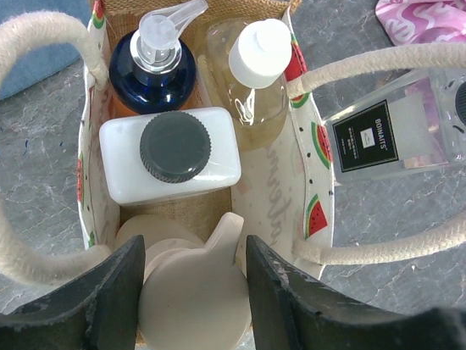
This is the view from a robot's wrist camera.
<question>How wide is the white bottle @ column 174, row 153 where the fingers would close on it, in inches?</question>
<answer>About 1.8 inches across.</answer>
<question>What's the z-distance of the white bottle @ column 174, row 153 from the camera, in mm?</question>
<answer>161 millimetres from the camera.</answer>
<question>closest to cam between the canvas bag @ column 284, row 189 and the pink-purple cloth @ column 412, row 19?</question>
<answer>It looks like the canvas bag is nearer.</answer>
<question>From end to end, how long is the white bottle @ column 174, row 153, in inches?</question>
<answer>2.8 inches end to end.</answer>
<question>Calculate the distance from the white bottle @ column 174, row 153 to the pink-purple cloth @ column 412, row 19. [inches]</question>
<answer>Just about 14.9 inches.</answer>
